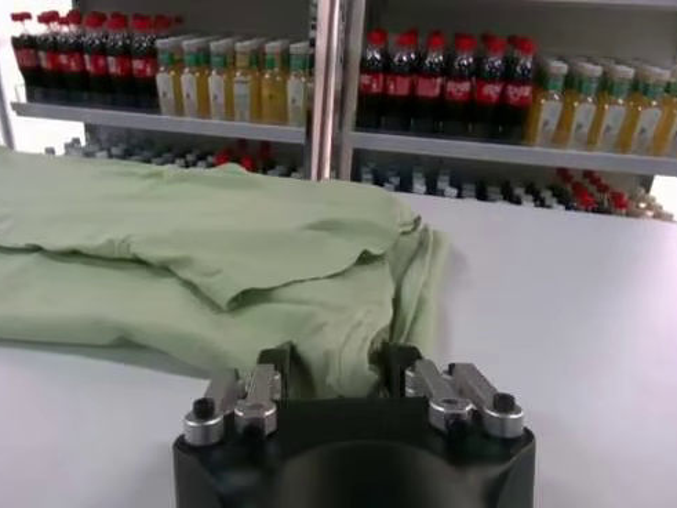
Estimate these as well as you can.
Query: Can you measure pixel (610, 360) to the cloth seen at (157, 256)? (Unit: m) Round it. Just the number.
Result: 0.28
Query: Give the depth of the cloth seen at (157, 256) relative to the camera. (Unit: m) Round it. Just the number.
Result: 0.30
Query: How far away from the viewer does pixel (668, 148) sit? (Unit: m) Round it. Just the number.
Result: 1.08
